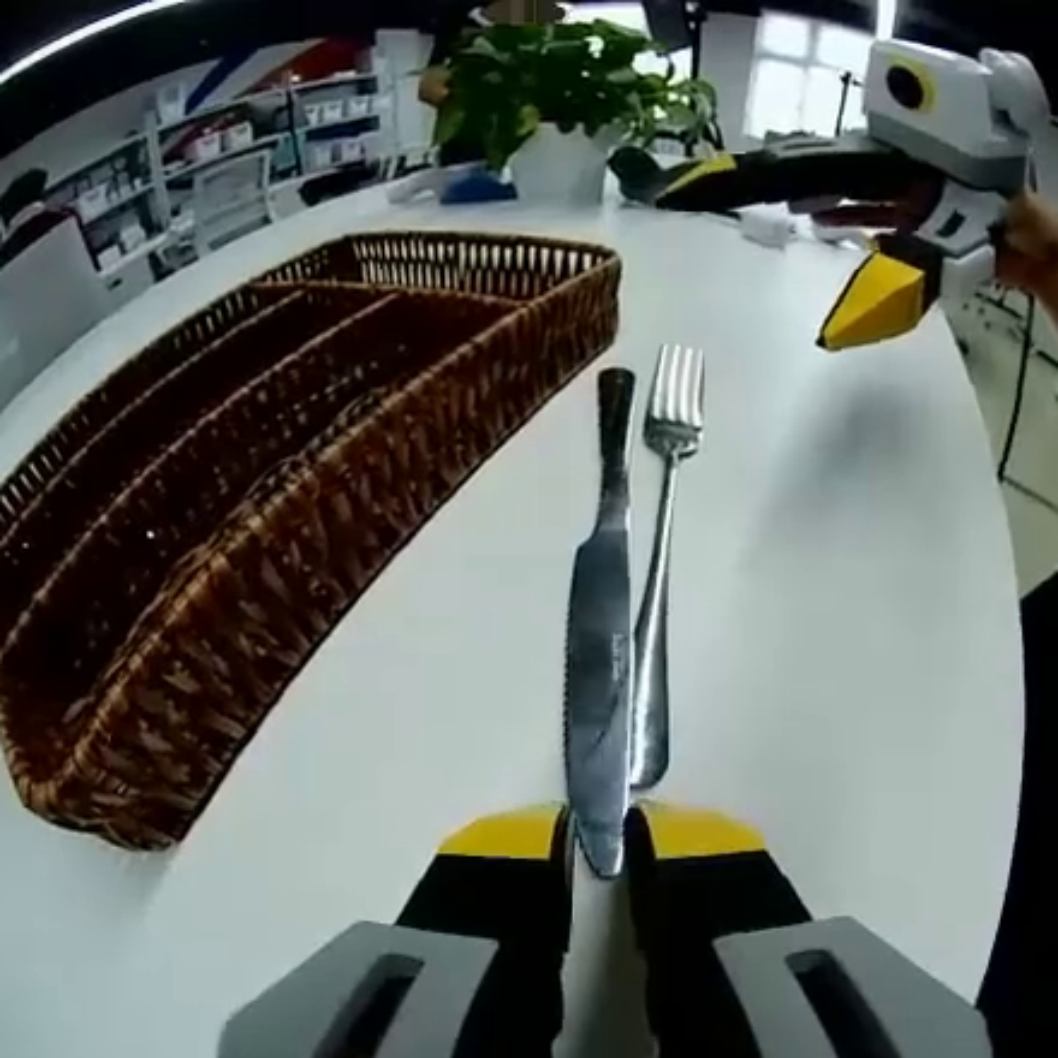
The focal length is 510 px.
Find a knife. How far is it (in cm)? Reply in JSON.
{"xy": [599, 643], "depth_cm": 14.8}
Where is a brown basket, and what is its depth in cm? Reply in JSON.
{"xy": [183, 539], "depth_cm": 15.7}
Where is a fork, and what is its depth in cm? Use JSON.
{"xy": [674, 419], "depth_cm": 21.3}
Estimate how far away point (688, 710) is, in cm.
14.1
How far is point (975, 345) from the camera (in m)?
2.308
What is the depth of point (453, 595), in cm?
16.2
